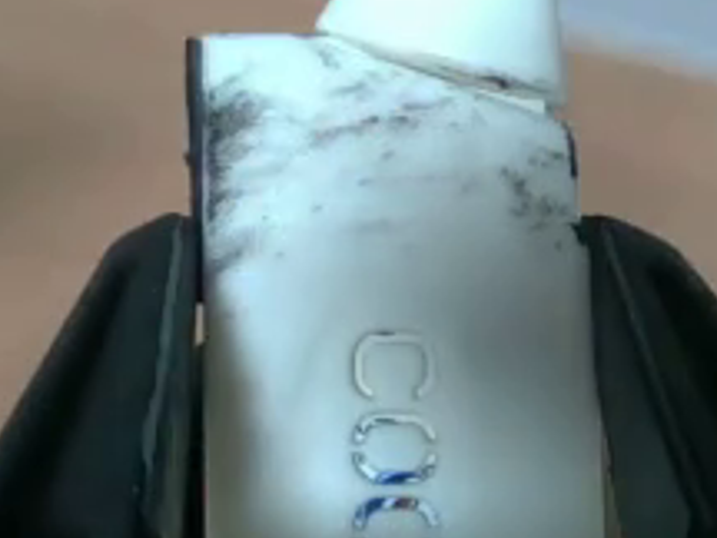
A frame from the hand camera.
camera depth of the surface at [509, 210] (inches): 4.8
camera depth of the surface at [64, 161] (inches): 29.3
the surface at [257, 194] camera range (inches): 4.8
